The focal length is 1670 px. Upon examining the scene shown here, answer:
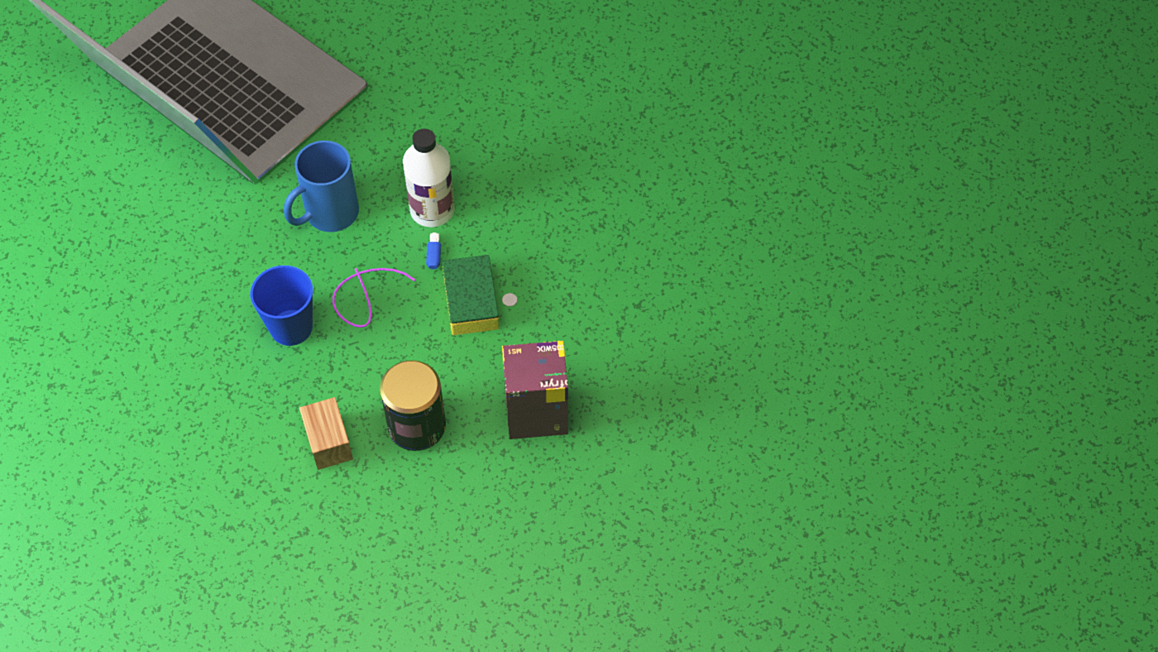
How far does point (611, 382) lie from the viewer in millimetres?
2168

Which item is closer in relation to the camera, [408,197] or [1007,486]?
[1007,486]

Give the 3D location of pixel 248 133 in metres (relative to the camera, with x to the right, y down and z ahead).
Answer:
(-0.465, -0.270, 2.353)

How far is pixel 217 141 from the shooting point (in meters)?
2.19

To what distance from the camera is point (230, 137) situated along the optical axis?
7.708 ft

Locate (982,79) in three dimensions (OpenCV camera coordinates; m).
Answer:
(0.585, -0.357, 2.429)

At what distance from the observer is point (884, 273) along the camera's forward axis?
2.26m

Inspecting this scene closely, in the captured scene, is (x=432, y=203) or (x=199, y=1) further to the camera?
(x=199, y=1)

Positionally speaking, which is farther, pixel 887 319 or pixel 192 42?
pixel 192 42

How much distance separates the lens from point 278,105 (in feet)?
7.81

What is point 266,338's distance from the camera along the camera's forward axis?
7.211ft

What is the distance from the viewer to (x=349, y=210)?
7.429 ft

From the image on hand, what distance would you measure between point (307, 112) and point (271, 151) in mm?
82

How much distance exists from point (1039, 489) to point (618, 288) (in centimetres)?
60.1

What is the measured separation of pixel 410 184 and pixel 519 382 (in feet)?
1.17

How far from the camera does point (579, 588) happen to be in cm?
202.2

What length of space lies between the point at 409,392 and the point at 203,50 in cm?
71.2
